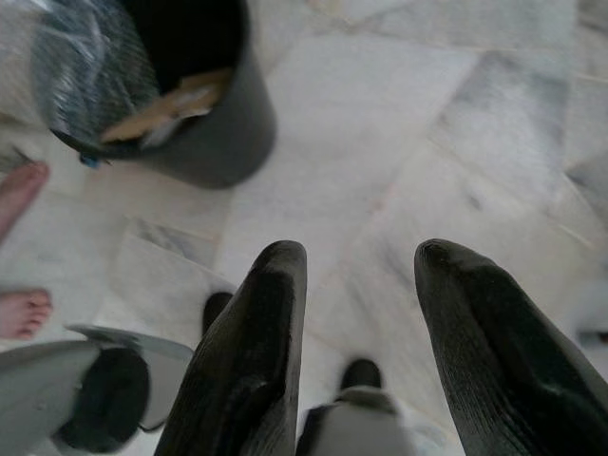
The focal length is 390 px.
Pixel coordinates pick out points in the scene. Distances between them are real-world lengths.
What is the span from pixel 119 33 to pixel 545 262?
775 mm

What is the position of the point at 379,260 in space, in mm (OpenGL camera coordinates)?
(137, -67, -679)

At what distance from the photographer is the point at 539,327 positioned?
0.198 feet

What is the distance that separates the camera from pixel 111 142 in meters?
0.55

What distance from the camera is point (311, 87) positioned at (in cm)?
75.7

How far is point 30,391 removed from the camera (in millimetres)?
298

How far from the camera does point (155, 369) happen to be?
0.35m

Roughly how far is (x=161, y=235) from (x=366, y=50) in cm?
53.5

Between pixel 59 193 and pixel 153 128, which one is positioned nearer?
pixel 153 128

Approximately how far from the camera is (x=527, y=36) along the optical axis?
70.4cm

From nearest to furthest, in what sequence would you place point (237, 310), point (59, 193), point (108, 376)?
1. point (237, 310)
2. point (108, 376)
3. point (59, 193)

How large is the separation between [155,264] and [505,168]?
26.31 inches

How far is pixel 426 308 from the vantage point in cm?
9.7

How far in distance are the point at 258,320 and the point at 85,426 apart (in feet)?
1.09

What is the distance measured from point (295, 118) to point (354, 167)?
153 mm

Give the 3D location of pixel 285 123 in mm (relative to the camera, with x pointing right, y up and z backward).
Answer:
(-31, 194, -753)

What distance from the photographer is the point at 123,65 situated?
0.60m

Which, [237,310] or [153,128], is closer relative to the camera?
[237,310]

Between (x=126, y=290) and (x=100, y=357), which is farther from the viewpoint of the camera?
(x=126, y=290)

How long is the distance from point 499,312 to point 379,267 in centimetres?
62.6

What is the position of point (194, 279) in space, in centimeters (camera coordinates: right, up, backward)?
(-20.1, -10.7, -72.7)

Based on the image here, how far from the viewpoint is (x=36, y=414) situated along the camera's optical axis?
293 millimetres

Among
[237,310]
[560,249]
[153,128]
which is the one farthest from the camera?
[560,249]
